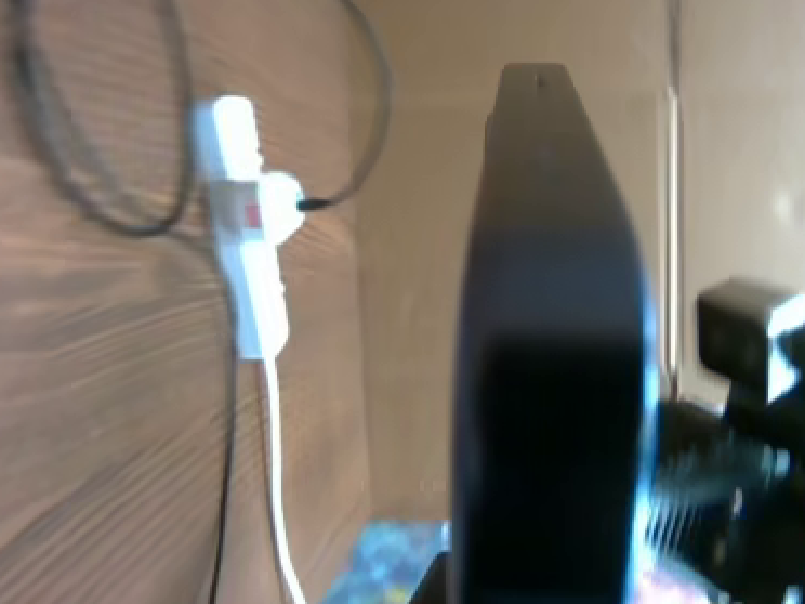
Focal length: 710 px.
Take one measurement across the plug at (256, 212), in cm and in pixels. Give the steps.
Actual span ≈ 20.8 cm
Opposite edges: (234, 96), (283, 347)
Span in pixels = √((283 − 234)² + (347 − 96)²) = 256 px
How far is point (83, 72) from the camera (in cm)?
38.1
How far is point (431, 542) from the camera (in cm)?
105.6
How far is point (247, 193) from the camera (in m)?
0.513
